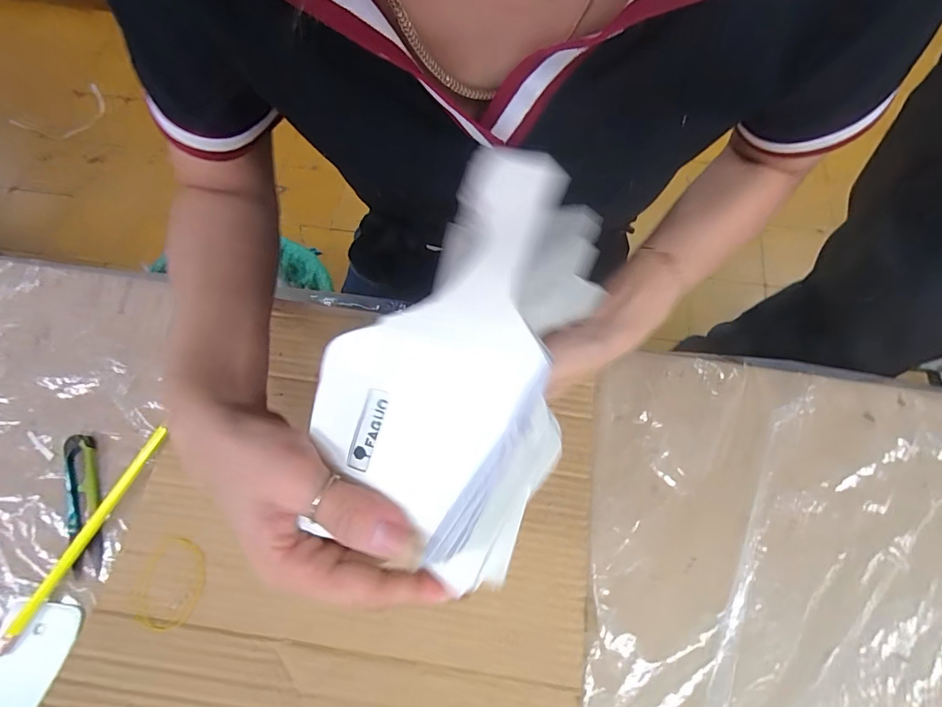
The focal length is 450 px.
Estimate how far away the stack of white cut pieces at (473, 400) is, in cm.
21.0
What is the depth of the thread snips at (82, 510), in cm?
31.5
